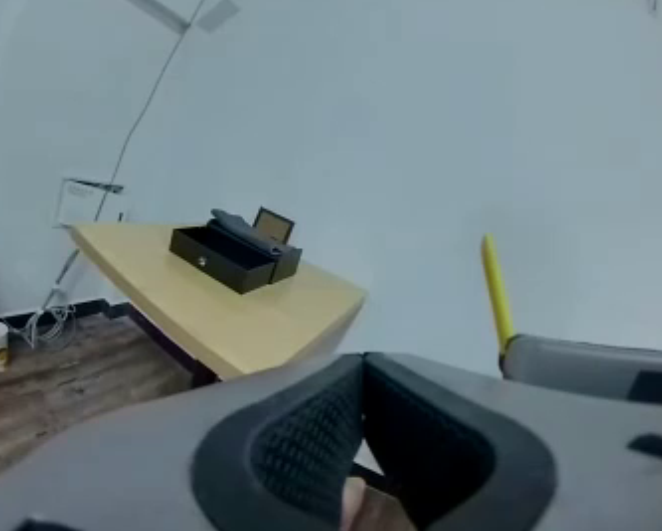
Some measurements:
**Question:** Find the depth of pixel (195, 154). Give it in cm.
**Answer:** 115.8

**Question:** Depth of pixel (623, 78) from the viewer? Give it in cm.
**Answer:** 55.6

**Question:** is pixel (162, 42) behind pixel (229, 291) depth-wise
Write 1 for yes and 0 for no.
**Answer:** 1

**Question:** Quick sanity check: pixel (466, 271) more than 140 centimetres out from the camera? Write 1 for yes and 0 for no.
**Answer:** 0

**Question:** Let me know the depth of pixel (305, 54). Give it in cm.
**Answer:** 93.4

